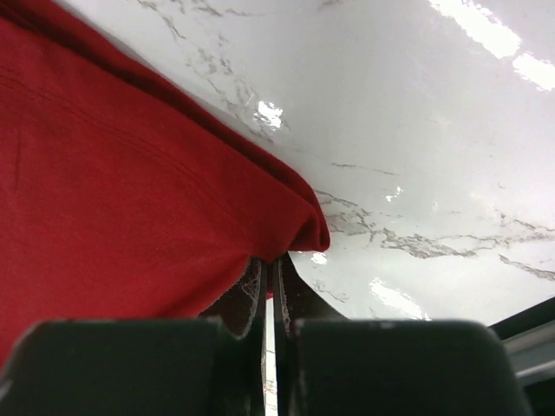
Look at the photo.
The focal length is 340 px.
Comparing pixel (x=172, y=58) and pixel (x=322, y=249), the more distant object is pixel (x=322, y=249).
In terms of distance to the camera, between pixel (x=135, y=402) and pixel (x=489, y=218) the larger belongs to pixel (x=489, y=218).
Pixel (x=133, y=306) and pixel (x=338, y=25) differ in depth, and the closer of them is pixel (x=338, y=25).
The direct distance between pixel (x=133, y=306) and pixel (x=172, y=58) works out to 128 millimeters.
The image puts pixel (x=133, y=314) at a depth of 181 millimeters.
